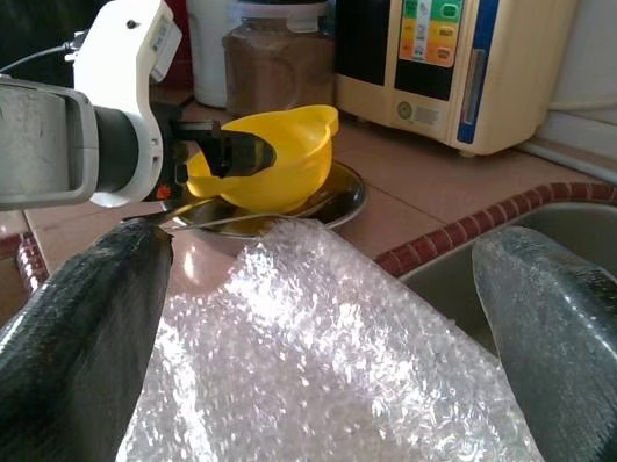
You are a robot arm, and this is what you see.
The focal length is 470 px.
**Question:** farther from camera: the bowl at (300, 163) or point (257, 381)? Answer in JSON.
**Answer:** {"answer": "bowl at (300, 163)"}

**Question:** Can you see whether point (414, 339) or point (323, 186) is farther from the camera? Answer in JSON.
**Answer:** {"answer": "point (323, 186)"}

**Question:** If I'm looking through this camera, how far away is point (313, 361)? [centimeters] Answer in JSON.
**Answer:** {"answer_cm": 21.8}

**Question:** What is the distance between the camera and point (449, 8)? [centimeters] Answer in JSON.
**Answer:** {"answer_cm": 44.8}

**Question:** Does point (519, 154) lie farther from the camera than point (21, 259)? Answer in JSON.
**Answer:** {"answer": true}

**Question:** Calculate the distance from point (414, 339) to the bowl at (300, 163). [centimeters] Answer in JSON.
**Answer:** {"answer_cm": 17.9}

